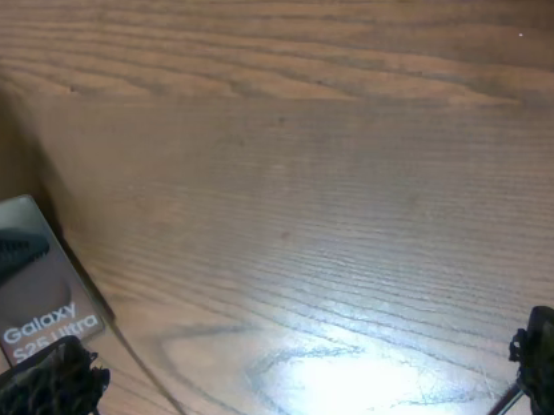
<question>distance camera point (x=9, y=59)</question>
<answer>44.8 cm.</answer>
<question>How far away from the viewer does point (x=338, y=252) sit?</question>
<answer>31.3 cm.</answer>
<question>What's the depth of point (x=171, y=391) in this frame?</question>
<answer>37.5 cm.</answer>
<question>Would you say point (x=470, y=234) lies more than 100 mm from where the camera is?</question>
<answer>Yep.</answer>
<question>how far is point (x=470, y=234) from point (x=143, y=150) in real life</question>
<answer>27.3 cm.</answer>
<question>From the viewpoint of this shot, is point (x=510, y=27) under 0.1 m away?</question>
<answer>Nope.</answer>
